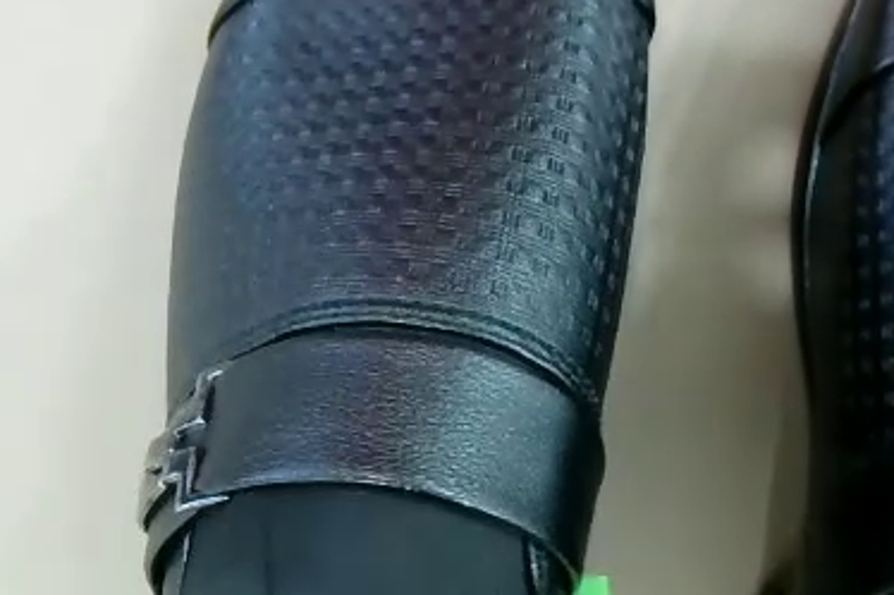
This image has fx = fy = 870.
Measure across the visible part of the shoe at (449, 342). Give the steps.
Actual span ~ 7.6 cm
Opposite edges: (171, 308), (610, 362)
Span in the image = sqrt((610 - 171)**2 + (362 - 308)**2) = 442 px
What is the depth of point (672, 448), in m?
0.210
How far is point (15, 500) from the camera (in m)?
0.201
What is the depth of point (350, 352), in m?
0.121
